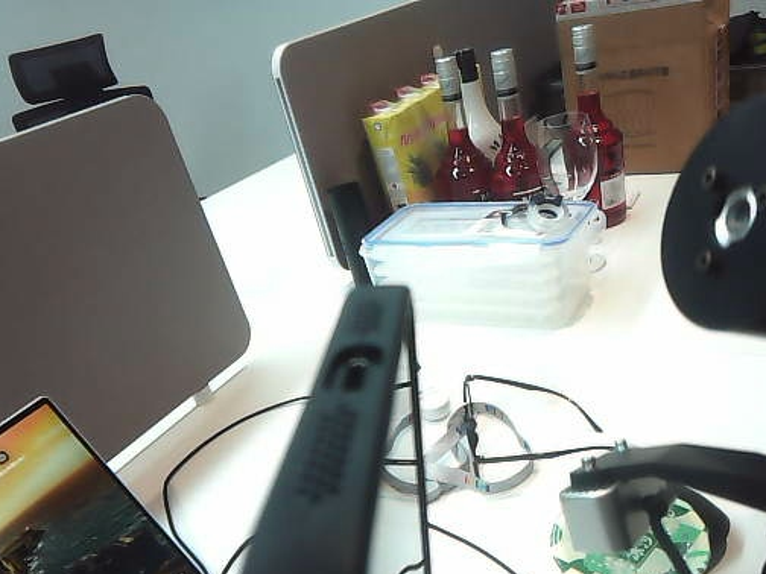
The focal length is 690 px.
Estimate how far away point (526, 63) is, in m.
1.477
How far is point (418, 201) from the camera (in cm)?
105.5
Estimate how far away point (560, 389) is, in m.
0.723
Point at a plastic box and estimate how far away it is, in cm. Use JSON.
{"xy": [473, 269], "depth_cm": 83.1}
